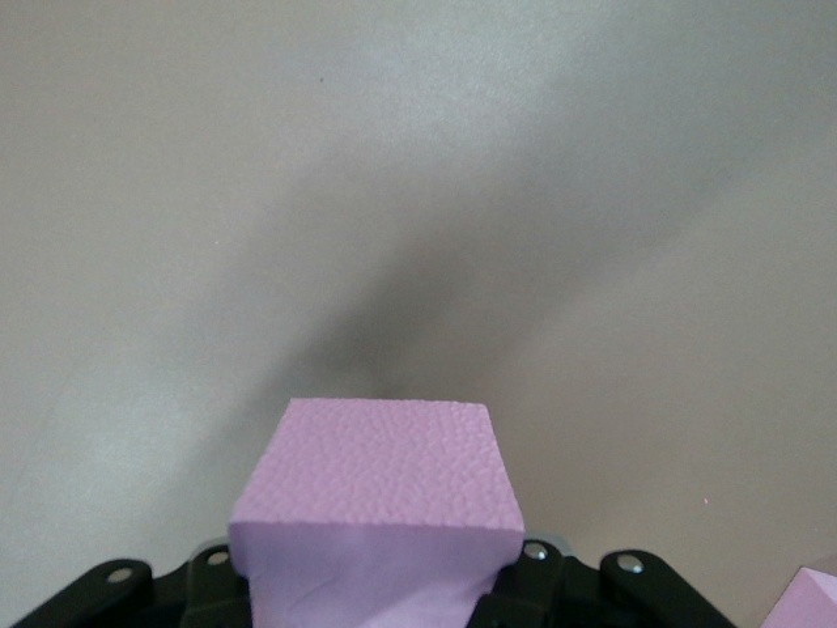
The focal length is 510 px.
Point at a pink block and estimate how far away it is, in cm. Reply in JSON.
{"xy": [375, 516], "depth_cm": 10.2}
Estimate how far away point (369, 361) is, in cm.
29.1
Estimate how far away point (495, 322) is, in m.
0.283
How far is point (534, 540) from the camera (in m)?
0.117
